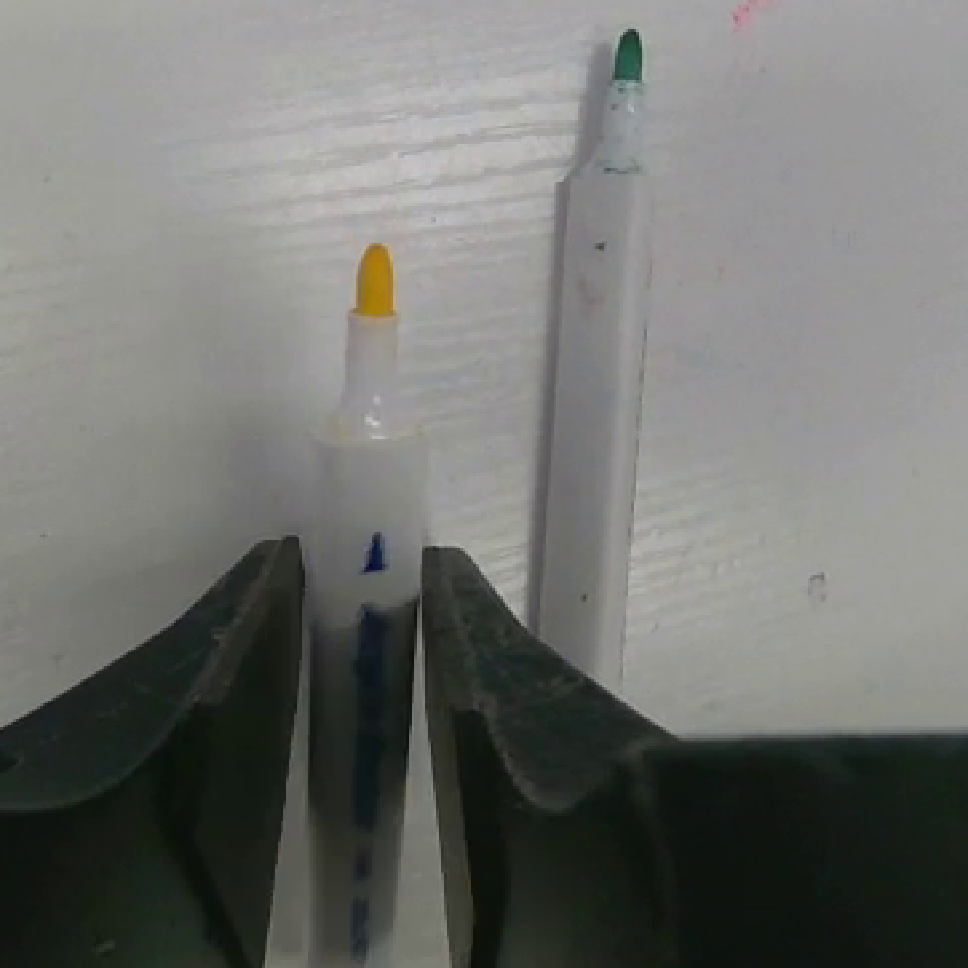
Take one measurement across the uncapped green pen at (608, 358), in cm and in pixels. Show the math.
True span ≈ 1.3 cm
Edge pixels: (551, 354), (644, 361)
Span in the image = sqrt((644 - 551)^2 + (361 - 354)^2) = 93 px
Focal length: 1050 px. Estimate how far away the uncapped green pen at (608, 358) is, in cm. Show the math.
Depth = focal length * true span / span in the image = 1050 * 1.3 / 93 = 14.7 cm
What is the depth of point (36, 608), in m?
0.143
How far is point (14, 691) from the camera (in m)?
0.144
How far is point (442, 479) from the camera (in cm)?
15.2
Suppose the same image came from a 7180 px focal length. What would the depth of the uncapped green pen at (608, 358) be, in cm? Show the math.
Depth = focal length * true span / span in the image = 7180 * 1.3 / 93 = 100.4 cm
